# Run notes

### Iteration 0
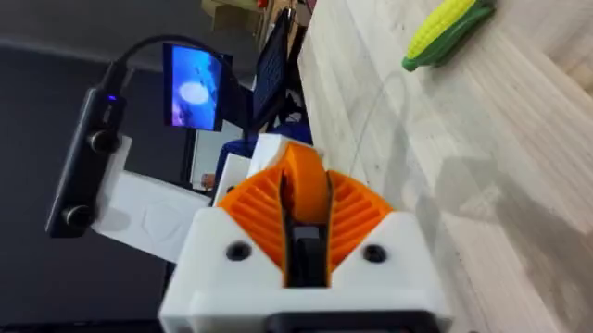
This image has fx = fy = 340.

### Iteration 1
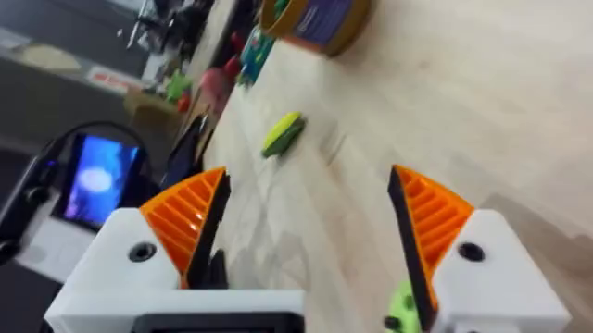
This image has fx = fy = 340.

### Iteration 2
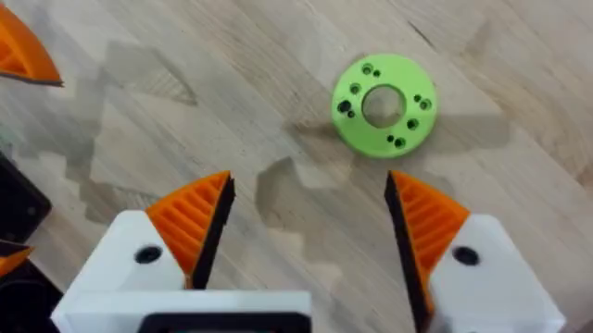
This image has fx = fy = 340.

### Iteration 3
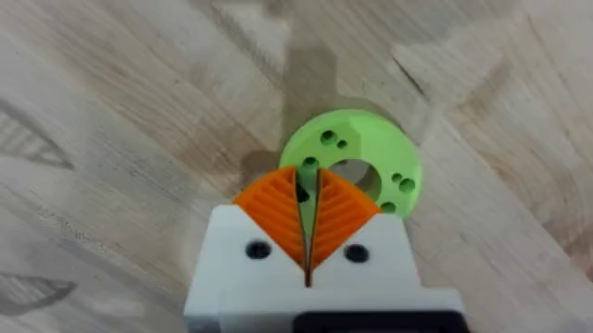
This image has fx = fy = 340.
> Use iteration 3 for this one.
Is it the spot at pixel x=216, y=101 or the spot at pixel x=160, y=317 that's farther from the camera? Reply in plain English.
Between the spot at pixel x=216, y=101 and the spot at pixel x=160, y=317, the more distant from the lens is the spot at pixel x=160, y=317.
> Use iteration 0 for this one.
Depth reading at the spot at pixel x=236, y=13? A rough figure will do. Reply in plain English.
The estimated depth of the spot at pixel x=236, y=13 from the camera is 83 inches.
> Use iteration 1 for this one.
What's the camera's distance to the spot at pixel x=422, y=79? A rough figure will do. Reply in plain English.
In camera coordinates, the spot at pixel x=422, y=79 has a depth of 13 inches.
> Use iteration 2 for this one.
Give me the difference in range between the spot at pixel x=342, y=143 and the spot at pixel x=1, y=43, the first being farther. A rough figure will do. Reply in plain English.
The offset in depth of the spot at pixel x=342, y=143 relative to the spot at pixel x=1, y=43 is 6 inches.
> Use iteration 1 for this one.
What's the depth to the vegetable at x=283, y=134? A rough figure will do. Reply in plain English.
From the lens, the vegetable at x=283, y=134 is about 20 inches away.
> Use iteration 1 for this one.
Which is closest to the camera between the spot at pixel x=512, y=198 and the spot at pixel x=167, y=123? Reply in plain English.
For the spot at pixel x=512, y=198 versus the spot at pixel x=167, y=123, closer to the camera is the spot at pixel x=512, y=198.
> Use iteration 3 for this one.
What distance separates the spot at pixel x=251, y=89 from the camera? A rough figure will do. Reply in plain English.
The spot at pixel x=251, y=89 has a depth from the camera of 8 inches.
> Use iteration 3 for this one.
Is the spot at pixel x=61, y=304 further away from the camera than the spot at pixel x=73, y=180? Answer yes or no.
yes
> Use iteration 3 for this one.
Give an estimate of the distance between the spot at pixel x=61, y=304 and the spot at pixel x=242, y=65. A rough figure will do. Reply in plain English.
From the spot at pixel x=61, y=304 to the spot at pixel x=242, y=65 it is 9 inches.
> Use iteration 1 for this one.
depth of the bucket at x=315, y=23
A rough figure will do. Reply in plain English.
The bucket at x=315, y=23 lies at roughly 17 inches from the camera.
